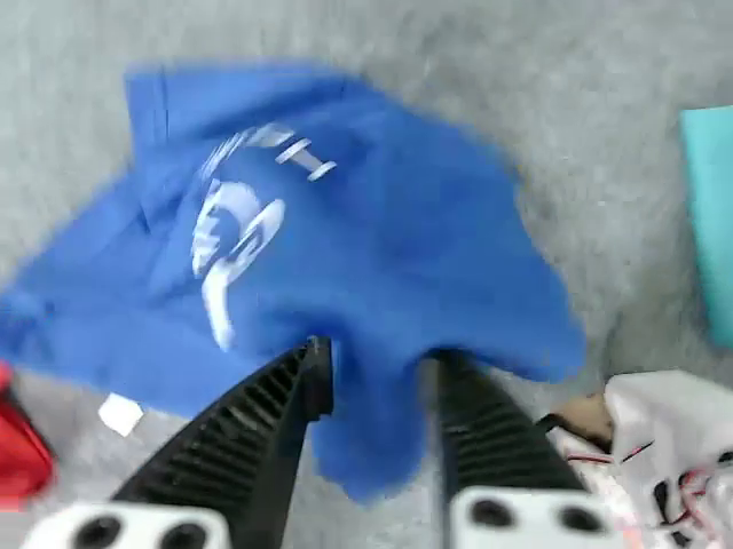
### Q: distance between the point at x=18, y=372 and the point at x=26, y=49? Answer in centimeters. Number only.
16.9

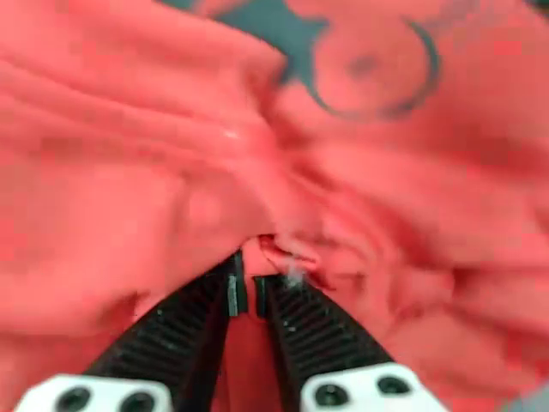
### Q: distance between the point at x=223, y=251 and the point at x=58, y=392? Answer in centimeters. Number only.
5.6

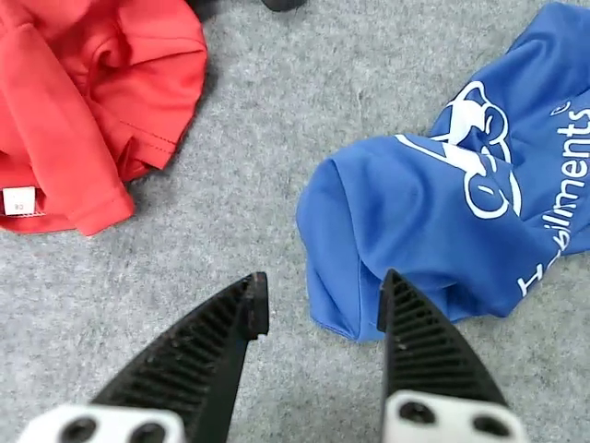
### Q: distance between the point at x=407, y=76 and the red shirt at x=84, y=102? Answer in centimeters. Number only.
19.7

